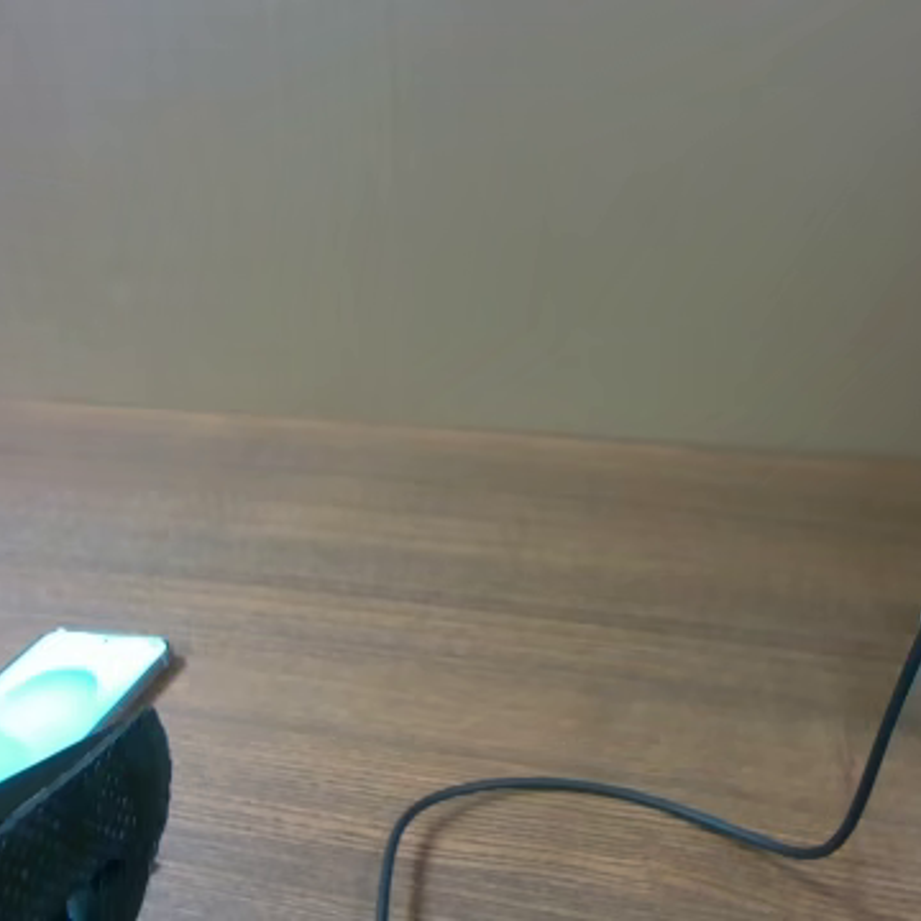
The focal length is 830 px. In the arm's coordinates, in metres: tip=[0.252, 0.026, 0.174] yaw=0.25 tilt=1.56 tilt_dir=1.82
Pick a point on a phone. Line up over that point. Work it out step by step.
Phone: pixel (70, 686)
Going straight down, the gripper lands: below the picture
Gap right in the picture ≈ -0.223 m
Gap up in the picture ≈ 0.219 m
Picture right, in the arm's axes = (cos(yaw), sin(yaw)) = (cos(0.25), sin(0.25)) = (0.969, 0.247)
Picture up, in the arm's axes = (-sin(yaw), cos(yaw)) = (-0.247, 0.969)
Move = gap right × picture right + gap up × picture up = -0.223 × (0.969, 0.247) + 0.219 × (-0.247, 0.969) = (-0.270, 0.157) m
Goal = tip + move = (0.252, 0.026) + (-0.270, 0.157) = (-0.018, 0.183) m
Length of the move = √((-0.270)² + 0.157²) = 0.312 m
Lined up before the move (within 0.02 m)? 0.312 ≥ 0.02, so no
